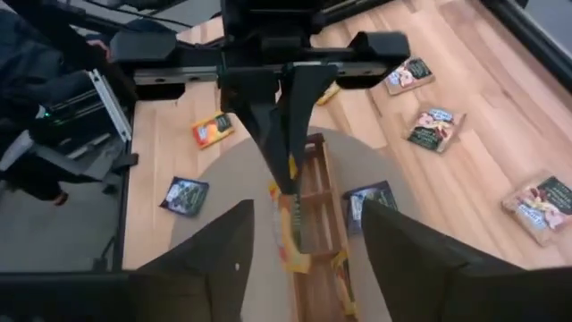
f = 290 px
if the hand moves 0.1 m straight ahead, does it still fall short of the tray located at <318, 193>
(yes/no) Yes
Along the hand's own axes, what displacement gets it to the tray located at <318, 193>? 1.4 in right, then 4.6 in down, then 9.8 in forward
